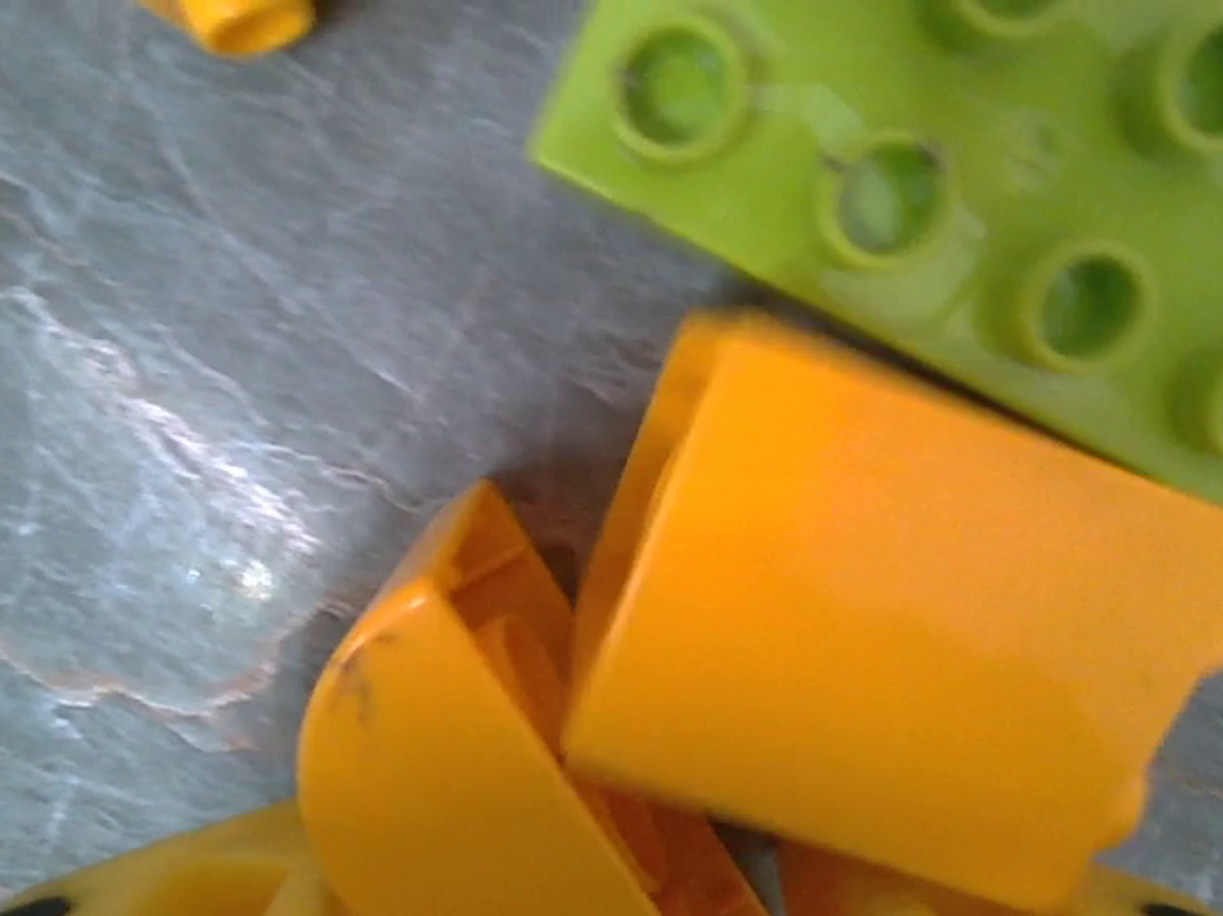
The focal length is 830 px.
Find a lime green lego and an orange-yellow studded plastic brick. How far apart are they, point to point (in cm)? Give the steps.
Lime green lego: at (1020, 189), depth ~ 5.7 cm
Orange-yellow studded plastic brick: at (887, 626), depth ~ 5.4 cm
Difference across the image ~ 3.2 cm
Depth difference = 5.7 - 5.4 = 0.3 cm
Straight-line distance = sqrt(difference across the image**2 + depth difference**2) = sqrt(3.2**2 + 0.3**2) = 3.2 cm
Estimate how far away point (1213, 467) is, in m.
0.061
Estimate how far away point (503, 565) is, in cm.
7.1
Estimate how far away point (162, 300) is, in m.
0.080
